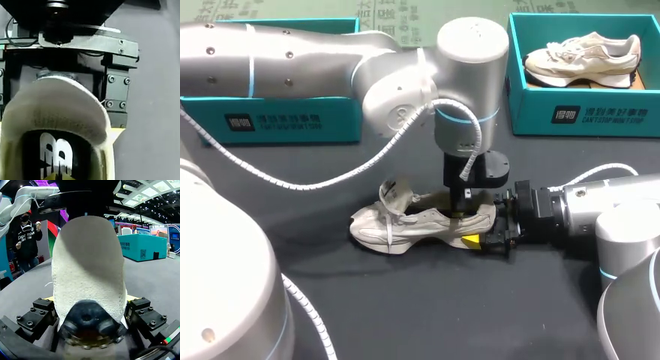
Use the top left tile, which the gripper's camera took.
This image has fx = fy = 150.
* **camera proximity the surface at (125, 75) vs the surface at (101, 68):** The surface at (125, 75)
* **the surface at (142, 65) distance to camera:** 20.7 cm
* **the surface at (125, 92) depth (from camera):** 12.6 cm
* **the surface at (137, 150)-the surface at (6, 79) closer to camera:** The surface at (6, 79)
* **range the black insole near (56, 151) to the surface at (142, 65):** 16.3 cm
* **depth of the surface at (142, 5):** 23.7 cm
